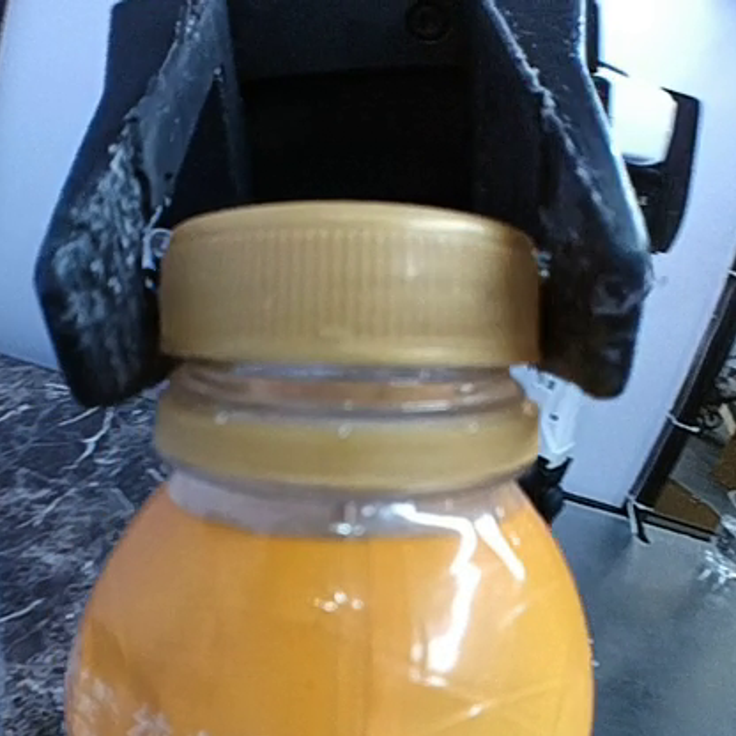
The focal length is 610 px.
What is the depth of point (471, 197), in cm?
11.4
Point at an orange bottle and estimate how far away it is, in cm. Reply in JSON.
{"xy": [333, 653], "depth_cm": 5.0}
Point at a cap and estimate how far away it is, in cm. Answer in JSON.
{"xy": [294, 283], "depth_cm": 5.6}
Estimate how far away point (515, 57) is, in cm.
6.0
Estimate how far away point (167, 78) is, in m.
0.07
